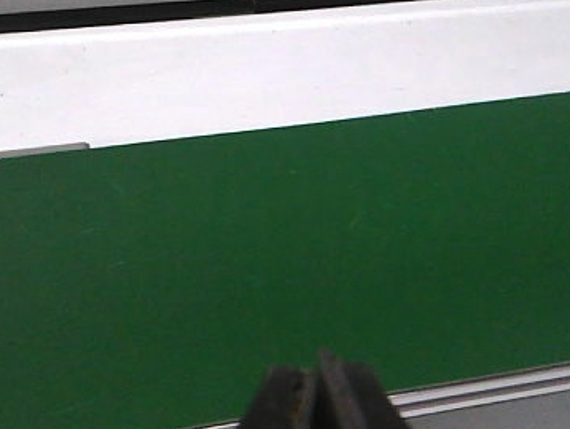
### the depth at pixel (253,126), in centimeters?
48.0 cm

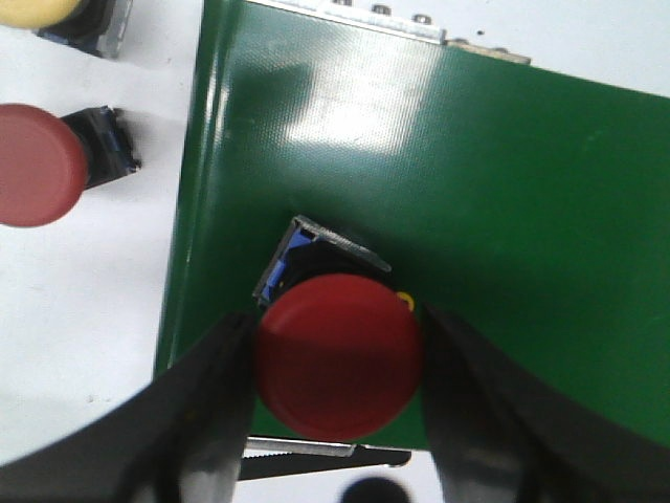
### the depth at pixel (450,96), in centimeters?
17.5 cm

